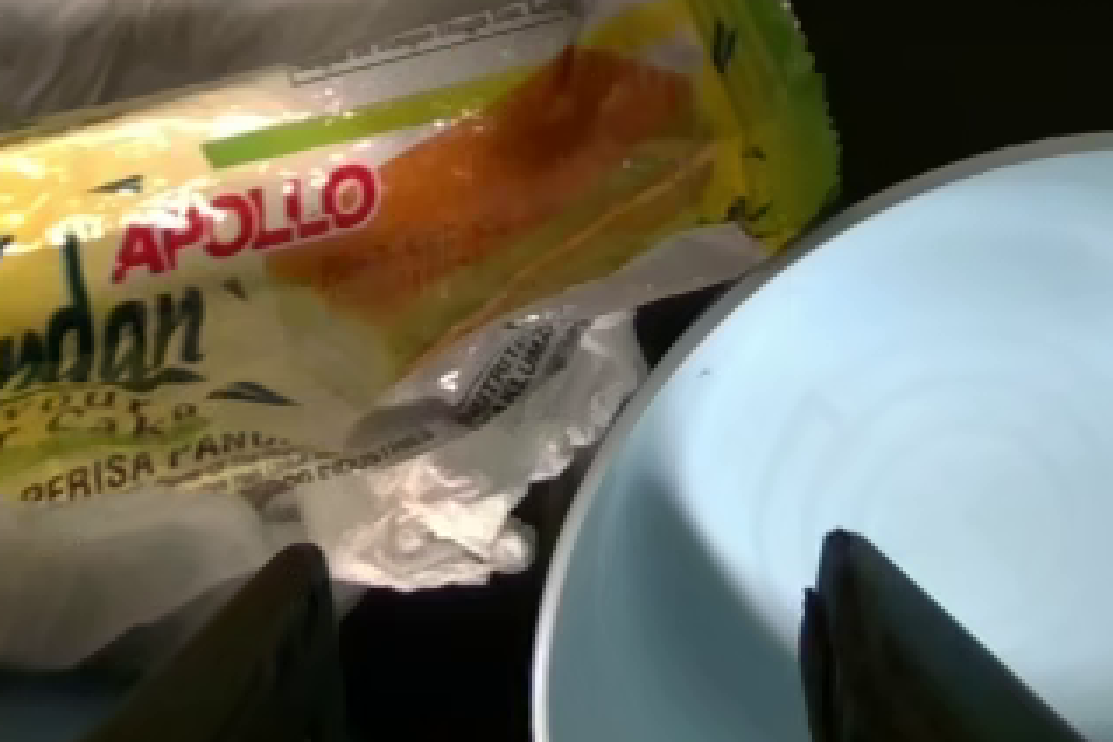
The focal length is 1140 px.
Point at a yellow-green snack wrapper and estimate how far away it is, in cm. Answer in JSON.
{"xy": [131, 295], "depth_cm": 13.5}
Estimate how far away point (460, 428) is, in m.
0.13
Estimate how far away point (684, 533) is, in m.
0.17
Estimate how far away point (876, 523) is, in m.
0.17
